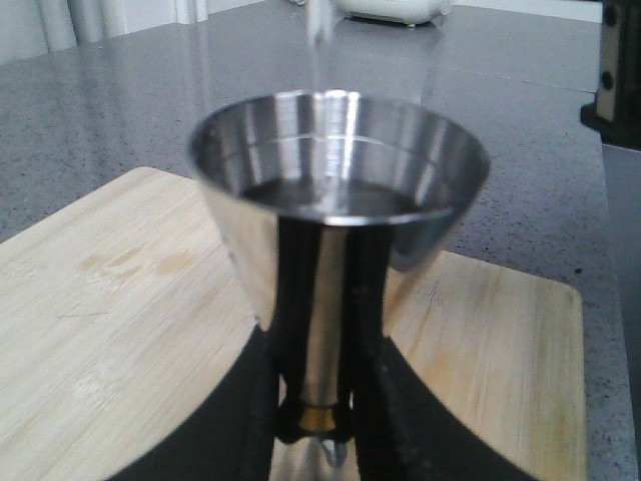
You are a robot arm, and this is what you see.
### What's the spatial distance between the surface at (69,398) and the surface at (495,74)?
Close to 24.3 inches.

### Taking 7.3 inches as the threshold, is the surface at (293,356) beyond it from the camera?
Nope

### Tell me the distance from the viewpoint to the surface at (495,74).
25.4 inches.

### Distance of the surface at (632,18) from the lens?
Around 4.4 inches.

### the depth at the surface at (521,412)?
Approximately 7.3 inches.

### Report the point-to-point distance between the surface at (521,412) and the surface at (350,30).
That's roughly 29.2 inches.

